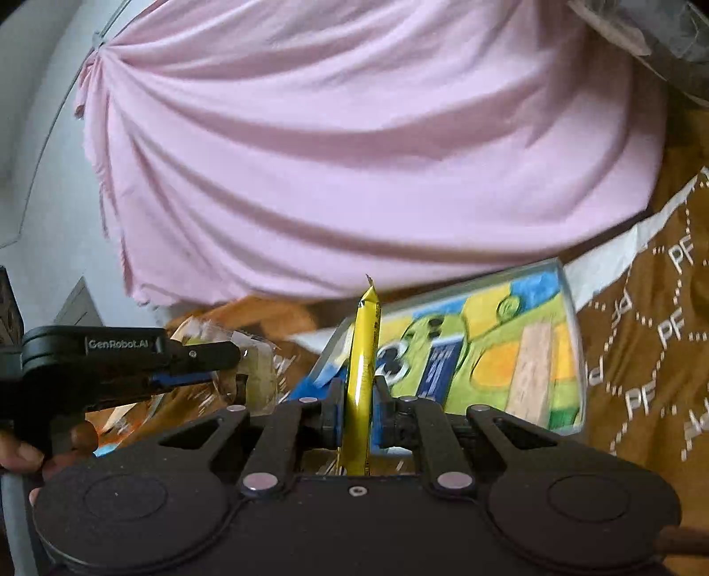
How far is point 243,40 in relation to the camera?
458 mm

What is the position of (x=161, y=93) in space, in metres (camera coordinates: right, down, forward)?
(-0.428, -0.438, 0.552)

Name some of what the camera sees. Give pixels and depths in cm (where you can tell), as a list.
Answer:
- clear wrapper (257, 377)
- pale wafer bar (530, 368): 25.5 cm
- yellow snack packet (364, 368): 13.1 cm
- blue packet (439, 370): 35.7 cm

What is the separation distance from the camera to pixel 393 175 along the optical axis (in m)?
0.473

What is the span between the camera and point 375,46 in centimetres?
42.1

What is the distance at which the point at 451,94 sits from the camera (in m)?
0.394

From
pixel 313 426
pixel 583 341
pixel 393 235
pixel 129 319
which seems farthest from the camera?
pixel 129 319

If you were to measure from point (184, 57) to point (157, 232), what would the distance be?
404mm

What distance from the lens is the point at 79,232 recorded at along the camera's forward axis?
0.947 meters

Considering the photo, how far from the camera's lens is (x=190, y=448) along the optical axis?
6.6cm

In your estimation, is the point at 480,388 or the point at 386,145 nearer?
the point at 480,388

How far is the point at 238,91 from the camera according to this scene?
51.6 cm

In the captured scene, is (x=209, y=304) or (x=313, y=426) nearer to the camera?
(x=313, y=426)

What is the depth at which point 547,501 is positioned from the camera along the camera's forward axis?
4.2cm

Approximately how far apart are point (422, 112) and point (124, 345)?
441 millimetres

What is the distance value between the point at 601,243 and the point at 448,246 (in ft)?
0.711

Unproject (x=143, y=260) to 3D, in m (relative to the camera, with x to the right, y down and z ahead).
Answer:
(-0.496, -0.070, 0.666)

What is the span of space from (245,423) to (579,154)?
0.480 m
